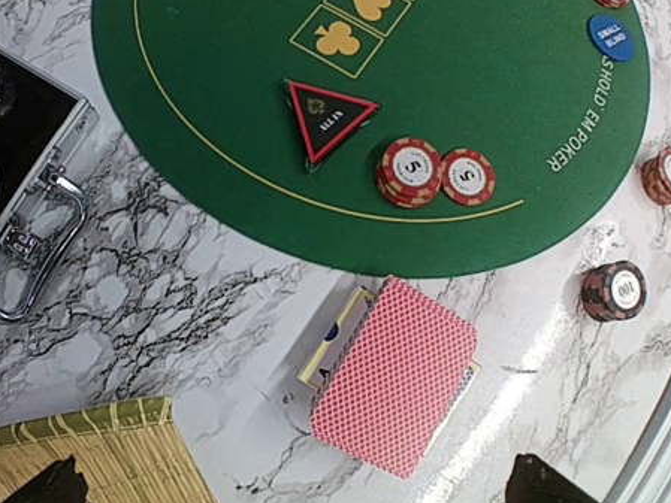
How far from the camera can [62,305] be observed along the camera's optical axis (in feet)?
0.95

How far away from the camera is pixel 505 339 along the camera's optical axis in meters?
0.32

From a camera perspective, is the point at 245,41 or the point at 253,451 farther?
the point at 245,41

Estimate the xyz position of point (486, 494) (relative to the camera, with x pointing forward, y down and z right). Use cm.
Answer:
(29.7, 15.9, 10.1)

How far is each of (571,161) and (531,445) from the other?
0.20 meters

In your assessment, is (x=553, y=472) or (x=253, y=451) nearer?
(x=553, y=472)

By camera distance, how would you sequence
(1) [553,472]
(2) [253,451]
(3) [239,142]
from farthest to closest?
(3) [239,142]
(2) [253,451]
(1) [553,472]

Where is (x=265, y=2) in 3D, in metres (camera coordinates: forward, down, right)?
(0.344, -0.187, -0.050)

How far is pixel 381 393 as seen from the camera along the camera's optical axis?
26.7 centimetres

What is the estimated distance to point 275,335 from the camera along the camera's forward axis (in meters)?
0.30

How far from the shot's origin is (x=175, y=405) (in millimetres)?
288

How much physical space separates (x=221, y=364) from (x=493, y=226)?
19.8 cm

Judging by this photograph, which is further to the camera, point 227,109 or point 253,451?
point 227,109

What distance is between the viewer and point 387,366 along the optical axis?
27.0 centimetres

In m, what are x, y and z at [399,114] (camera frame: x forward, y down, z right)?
(0.336, -0.094, 0.045)

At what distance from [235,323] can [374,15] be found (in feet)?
0.80

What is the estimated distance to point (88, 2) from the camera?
33.2 cm

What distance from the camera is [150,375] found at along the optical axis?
0.951 ft

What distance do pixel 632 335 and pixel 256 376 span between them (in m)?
0.27

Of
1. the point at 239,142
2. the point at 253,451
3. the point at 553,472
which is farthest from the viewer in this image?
the point at 239,142

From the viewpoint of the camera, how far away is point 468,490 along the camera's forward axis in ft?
0.97

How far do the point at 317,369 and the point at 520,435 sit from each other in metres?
0.15

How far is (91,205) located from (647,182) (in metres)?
0.41
